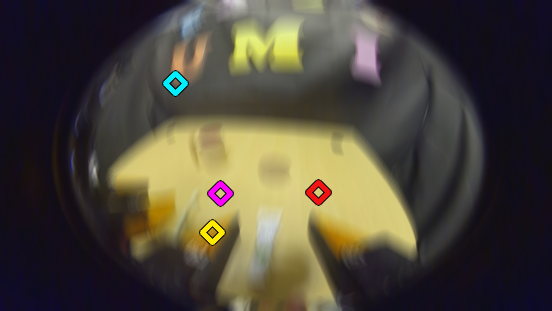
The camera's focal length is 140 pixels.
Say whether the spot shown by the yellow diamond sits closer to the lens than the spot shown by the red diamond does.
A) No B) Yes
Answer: B
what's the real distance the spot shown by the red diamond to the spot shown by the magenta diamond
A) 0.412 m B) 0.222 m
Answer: B
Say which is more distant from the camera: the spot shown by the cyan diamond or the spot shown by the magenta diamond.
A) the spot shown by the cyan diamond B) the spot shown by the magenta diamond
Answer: A
